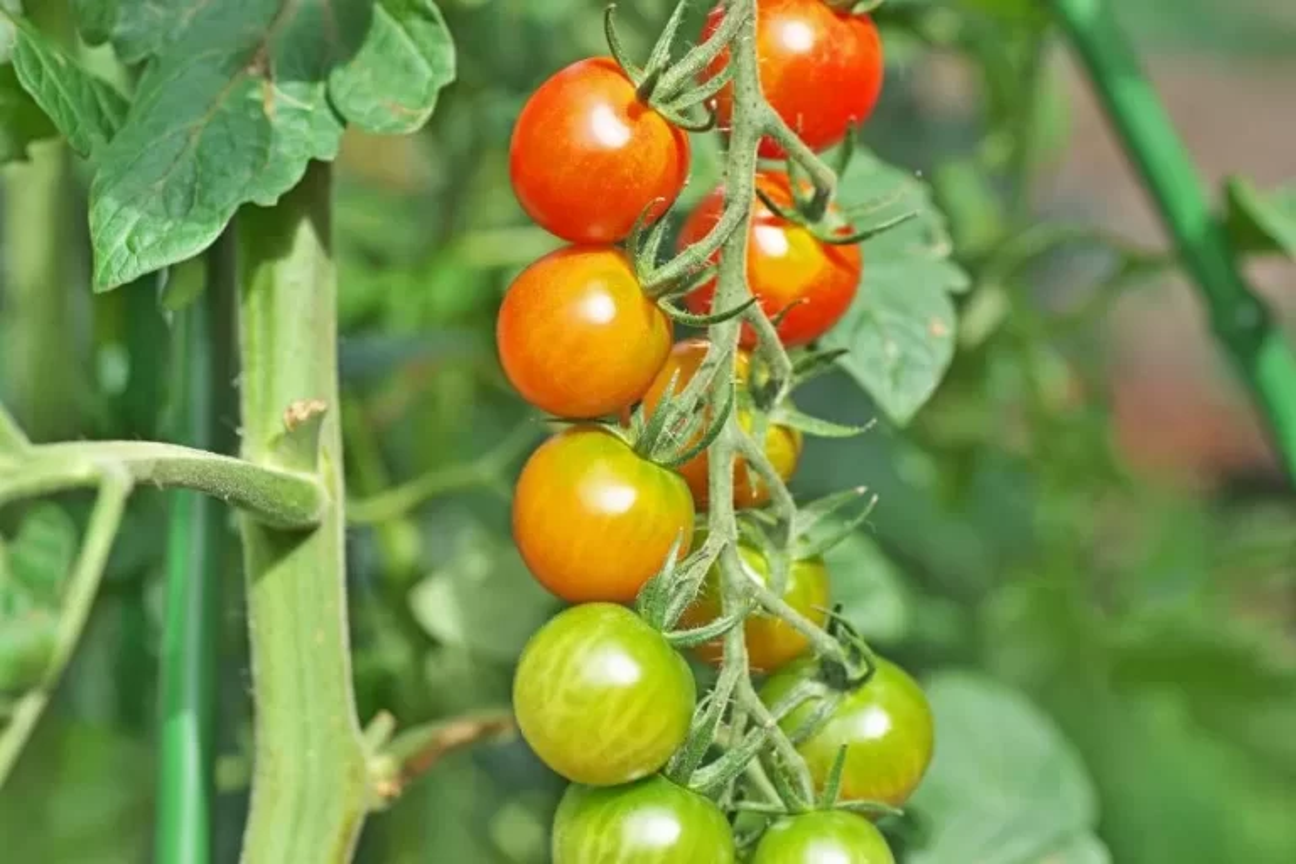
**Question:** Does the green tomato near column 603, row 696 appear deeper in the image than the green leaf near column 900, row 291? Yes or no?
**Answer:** no

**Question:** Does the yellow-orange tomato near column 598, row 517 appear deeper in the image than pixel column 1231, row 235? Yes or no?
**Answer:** no

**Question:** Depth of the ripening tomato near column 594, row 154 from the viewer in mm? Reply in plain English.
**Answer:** I'd estimate 338 mm.

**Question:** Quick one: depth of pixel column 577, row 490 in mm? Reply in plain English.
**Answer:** 339 mm from the camera.

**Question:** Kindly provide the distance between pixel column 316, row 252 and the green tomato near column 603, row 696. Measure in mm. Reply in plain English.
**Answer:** Straight line: 99 mm.

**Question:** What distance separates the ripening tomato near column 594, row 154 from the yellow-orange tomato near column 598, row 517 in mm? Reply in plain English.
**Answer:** Approximately 52 mm.

